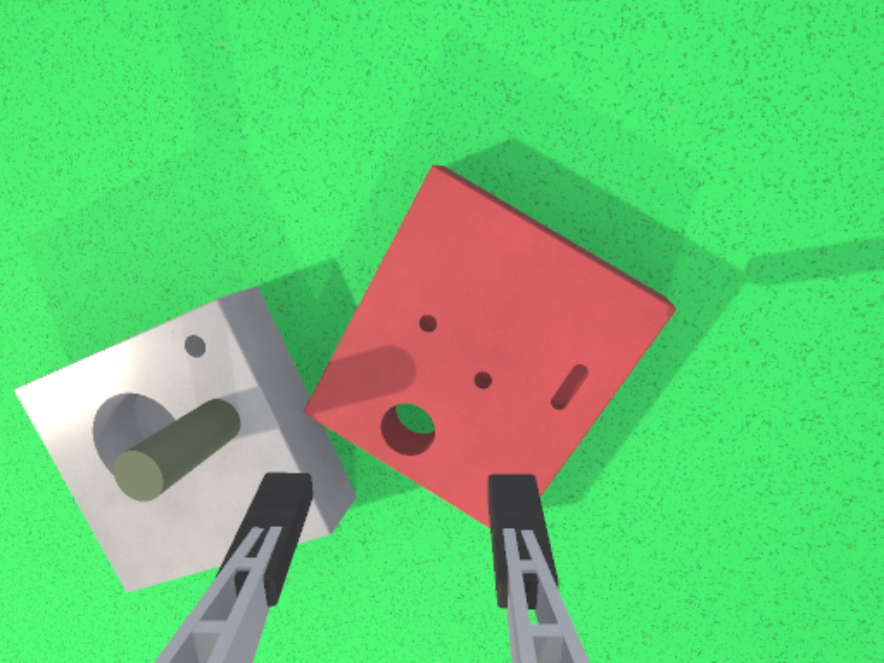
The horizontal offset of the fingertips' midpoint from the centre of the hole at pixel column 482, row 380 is 1.1 cm.
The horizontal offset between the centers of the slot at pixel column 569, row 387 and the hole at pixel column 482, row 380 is 2.8 cm.
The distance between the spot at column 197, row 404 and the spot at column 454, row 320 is 9.8 cm.
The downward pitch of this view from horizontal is 72°.
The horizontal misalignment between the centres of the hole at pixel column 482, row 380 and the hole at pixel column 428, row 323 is 2.6 cm.
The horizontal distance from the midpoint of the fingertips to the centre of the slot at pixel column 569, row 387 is 3.8 cm.
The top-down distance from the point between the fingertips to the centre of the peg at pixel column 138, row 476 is 8.5 cm.
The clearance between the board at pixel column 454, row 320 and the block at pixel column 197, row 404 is 0.6 cm.
